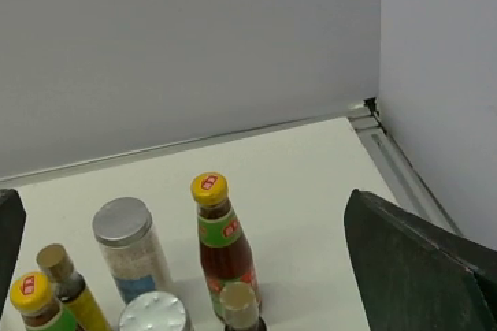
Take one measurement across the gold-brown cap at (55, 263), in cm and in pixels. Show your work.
True size ≈ 3.6 cm
Edges: (45, 246), (65, 279)
Size in pixels = √((65 − 45)² + (279 − 246)²) = 39 px
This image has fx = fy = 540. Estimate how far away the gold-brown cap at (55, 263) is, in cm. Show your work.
Distance = focal length × true size / size in pixels = 540 × 3.6 / 39 = 49.8 cm
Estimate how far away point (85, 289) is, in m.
0.53
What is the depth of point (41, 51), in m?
0.75
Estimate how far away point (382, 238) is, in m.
0.12
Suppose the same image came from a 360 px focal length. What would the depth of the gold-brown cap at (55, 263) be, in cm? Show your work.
Distance = focal length × true size / size in pixels = 360 × 3.6 / 39 = 33.2 cm
